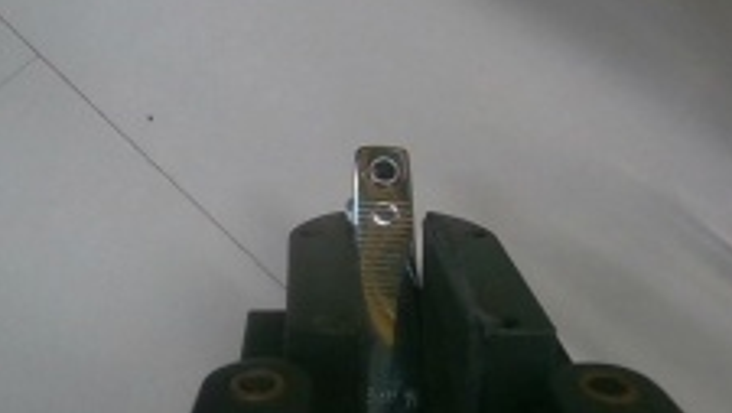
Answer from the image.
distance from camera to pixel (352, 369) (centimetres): 8
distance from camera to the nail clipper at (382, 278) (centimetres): 10
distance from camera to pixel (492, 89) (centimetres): 17
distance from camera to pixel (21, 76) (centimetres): 17
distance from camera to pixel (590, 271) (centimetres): 15
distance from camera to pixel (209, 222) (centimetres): 15
